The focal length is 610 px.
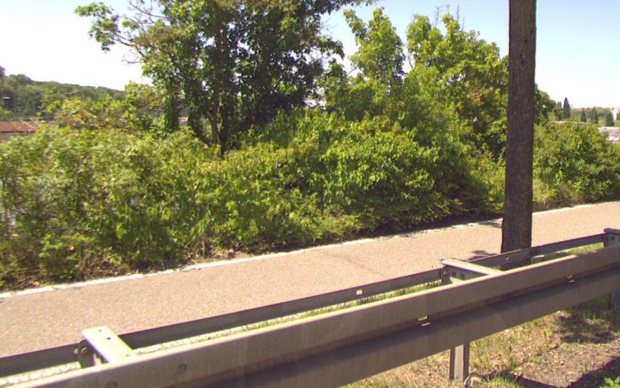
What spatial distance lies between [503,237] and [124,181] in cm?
479

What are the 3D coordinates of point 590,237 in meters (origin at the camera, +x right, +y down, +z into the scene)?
(3.86, 0.58, 8.19)

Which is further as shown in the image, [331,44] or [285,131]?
[331,44]

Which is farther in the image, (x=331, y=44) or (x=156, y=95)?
(x=331, y=44)

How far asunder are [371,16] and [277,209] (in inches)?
344

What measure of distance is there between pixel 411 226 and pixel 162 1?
533cm

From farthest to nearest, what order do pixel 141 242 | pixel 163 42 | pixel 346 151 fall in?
1. pixel 163 42
2. pixel 346 151
3. pixel 141 242

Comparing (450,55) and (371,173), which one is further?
(450,55)

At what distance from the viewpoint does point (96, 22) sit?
8.41 meters

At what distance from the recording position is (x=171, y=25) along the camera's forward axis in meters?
8.55

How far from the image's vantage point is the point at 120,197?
598 centimetres

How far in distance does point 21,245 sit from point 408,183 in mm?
4974

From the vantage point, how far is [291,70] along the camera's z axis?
10.5m

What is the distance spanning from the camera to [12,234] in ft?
19.4

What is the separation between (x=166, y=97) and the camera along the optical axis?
9.70m

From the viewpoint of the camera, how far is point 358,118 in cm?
932

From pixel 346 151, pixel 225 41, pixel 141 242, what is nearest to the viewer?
pixel 141 242

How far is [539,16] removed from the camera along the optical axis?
463 cm

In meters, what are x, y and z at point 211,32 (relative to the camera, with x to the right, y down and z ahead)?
(-1.48, -2.34, 9.07)

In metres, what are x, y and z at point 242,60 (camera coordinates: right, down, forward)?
(-1.10, -2.12, 9.92)

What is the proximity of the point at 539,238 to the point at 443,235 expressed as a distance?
131cm

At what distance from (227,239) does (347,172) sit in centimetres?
185

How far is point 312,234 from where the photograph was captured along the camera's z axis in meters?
7.40
